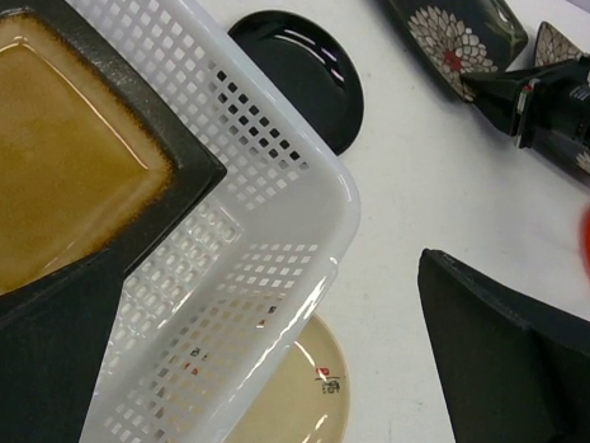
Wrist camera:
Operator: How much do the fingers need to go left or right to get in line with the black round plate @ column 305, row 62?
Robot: right: 0.9 inches
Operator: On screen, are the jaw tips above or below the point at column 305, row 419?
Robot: above
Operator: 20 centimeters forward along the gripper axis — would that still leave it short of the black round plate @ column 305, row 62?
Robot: yep
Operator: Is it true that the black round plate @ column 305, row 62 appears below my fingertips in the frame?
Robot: nope
